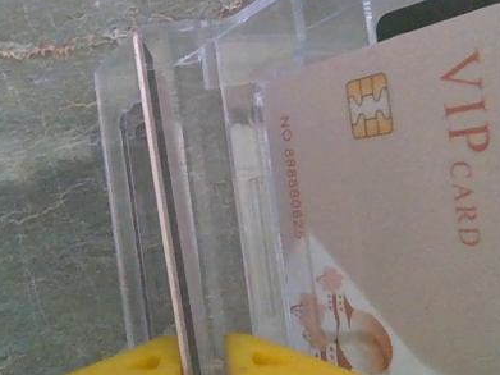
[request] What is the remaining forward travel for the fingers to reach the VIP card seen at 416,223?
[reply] 6 mm
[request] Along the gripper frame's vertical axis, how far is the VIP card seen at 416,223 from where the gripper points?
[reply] 25 mm up
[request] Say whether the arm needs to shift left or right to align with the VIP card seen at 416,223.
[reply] right
